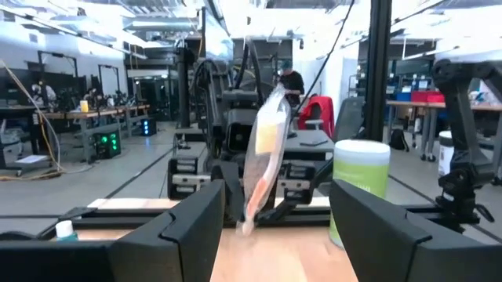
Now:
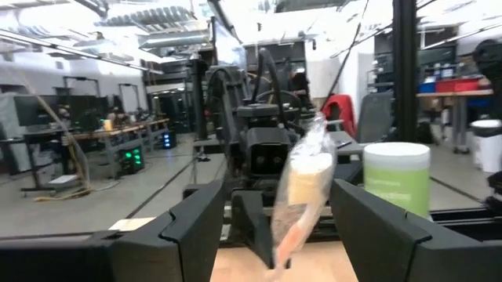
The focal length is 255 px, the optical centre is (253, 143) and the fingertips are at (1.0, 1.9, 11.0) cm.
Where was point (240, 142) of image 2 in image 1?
[222, 124]
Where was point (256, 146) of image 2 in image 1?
[236, 124]
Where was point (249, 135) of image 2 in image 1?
[230, 115]
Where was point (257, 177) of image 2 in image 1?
[235, 153]
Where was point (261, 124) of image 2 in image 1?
[242, 107]
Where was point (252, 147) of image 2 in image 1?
[232, 125]
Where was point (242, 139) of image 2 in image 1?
[224, 120]
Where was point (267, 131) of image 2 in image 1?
[247, 113]
